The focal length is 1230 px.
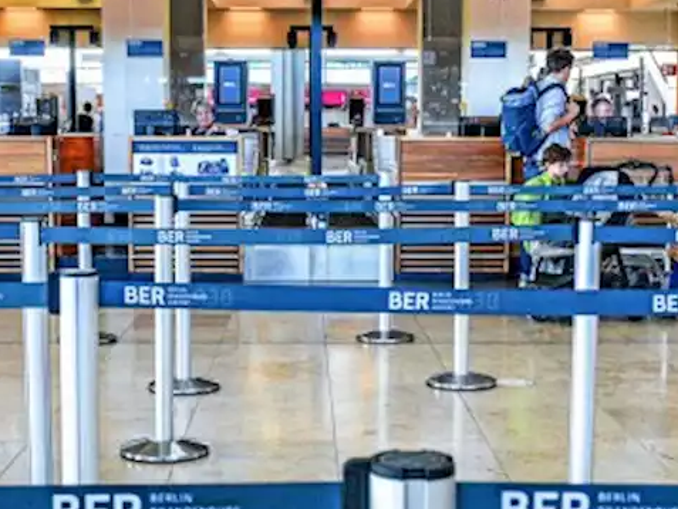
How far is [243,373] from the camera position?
7.12 m

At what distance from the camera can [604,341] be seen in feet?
26.6

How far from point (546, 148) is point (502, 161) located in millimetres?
2140

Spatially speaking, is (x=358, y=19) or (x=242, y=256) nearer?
(x=242, y=256)

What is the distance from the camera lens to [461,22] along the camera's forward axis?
1715 centimetres

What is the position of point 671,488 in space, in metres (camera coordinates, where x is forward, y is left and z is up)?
(1.71, -0.47, -0.33)

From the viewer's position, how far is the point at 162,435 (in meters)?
5.30

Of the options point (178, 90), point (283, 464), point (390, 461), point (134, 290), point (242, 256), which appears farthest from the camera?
point (178, 90)

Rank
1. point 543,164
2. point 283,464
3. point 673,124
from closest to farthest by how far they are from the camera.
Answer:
point 283,464 < point 543,164 < point 673,124

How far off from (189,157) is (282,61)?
352 inches

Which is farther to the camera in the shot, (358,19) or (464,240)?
(358,19)

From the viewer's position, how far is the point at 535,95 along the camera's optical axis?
1006cm

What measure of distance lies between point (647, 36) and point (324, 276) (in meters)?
15.9

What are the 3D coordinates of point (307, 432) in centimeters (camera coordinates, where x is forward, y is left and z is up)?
(567, 14, -81)

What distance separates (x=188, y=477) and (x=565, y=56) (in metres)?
5.96

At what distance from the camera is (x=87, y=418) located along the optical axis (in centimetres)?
251

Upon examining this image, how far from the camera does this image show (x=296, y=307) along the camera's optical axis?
145 inches

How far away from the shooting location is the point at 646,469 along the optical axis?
16.5 feet

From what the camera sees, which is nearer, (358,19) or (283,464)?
(283,464)

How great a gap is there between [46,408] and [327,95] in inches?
754

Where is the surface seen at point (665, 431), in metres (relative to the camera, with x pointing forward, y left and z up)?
(5.68, -1.53, -0.83)

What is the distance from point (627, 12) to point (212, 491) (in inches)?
932

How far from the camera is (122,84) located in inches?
593
